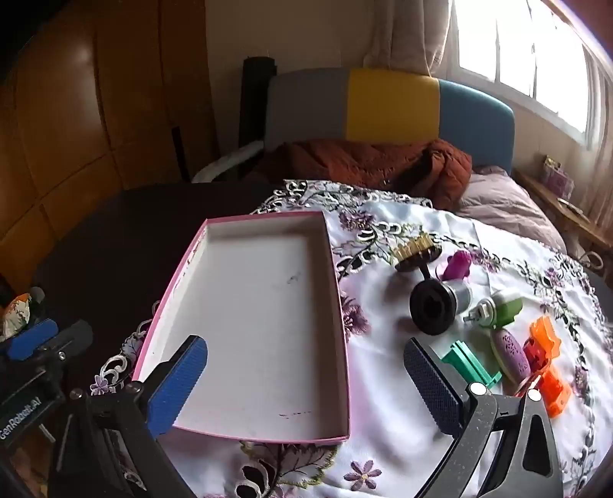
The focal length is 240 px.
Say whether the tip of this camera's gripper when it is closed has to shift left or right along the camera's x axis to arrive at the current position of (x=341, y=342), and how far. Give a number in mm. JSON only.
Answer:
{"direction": "right", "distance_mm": 31}

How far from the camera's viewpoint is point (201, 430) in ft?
0.50

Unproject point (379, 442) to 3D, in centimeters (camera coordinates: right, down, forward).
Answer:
(6.0, 14.0, 14.4)

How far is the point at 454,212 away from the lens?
0.55 metres

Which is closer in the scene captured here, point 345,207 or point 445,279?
point 445,279

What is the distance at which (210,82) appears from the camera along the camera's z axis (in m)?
1.06

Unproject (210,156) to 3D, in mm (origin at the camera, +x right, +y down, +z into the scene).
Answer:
(-601, -711, 1297)

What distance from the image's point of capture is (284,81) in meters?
0.81

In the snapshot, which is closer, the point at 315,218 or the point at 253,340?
the point at 253,340

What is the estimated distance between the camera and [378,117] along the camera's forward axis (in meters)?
0.76

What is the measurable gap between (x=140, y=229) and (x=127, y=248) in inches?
2.73

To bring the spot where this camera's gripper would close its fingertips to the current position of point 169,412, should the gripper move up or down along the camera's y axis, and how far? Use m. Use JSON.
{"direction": "down", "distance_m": 0.018}

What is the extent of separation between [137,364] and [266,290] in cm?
16.7

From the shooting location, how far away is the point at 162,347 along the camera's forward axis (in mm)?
209

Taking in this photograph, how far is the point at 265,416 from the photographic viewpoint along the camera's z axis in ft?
0.55

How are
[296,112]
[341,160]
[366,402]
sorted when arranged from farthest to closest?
1. [296,112]
2. [341,160]
3. [366,402]

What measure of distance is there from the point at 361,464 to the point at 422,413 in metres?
0.07

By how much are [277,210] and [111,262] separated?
1.131 ft

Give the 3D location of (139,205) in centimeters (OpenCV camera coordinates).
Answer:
(-45.8, -17.3, 51.9)

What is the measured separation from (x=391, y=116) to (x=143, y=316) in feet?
3.24

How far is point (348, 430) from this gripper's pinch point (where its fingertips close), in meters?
0.08

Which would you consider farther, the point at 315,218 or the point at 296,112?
the point at 296,112

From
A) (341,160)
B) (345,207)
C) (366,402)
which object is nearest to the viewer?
(366,402)

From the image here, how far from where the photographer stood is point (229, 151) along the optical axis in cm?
135.8

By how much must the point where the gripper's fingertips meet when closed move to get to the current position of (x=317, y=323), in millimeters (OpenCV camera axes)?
(11, 21, 107)

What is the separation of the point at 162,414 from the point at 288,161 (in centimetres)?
81.4

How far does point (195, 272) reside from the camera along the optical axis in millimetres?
300
